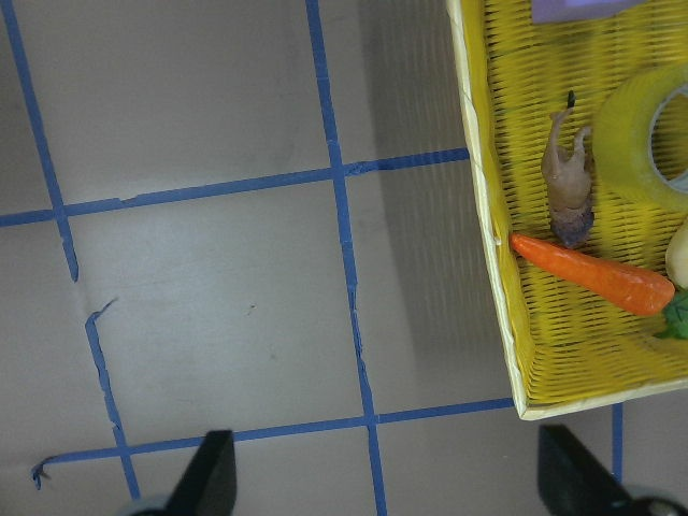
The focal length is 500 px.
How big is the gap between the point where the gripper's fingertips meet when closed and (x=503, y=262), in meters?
0.25

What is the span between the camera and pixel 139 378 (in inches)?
18.41

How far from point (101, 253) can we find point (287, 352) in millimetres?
186

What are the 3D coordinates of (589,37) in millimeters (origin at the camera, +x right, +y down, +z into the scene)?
(192, -175, 391)

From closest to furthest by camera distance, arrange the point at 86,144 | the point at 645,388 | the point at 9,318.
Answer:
the point at 645,388
the point at 86,144
the point at 9,318

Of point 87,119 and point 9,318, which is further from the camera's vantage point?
point 9,318

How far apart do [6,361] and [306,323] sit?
0.28 m

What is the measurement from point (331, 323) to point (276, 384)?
80 millimetres

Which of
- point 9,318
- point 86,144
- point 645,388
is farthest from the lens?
point 9,318

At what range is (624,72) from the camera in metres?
0.40

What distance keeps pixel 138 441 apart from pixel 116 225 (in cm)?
21.3

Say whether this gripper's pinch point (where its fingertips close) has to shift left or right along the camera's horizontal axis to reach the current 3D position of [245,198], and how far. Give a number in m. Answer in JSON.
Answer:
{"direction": "left", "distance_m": 0.097}

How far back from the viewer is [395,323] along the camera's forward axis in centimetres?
45.3

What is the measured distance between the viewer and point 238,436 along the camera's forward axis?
0.48 metres

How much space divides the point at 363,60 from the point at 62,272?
1.047 feet

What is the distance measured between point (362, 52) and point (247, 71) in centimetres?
9.4

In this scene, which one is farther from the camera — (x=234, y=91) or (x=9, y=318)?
(x=9, y=318)

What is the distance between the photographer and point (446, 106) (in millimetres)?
408

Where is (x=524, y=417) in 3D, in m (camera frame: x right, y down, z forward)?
(0.140, 0.124, 0.390)

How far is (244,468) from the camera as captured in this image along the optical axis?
19.31 inches

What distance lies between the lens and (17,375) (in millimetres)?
468

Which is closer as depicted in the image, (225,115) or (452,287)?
(225,115)

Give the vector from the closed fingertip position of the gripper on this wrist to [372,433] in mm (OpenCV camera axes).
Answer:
(14, 110, 320)

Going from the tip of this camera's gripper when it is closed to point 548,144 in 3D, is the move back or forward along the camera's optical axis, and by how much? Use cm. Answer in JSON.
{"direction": "forward", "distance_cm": 19.6}

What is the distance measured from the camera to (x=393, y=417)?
0.48 m

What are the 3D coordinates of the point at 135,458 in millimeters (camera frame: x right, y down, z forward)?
(-205, 195, 489)

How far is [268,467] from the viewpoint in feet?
1.61
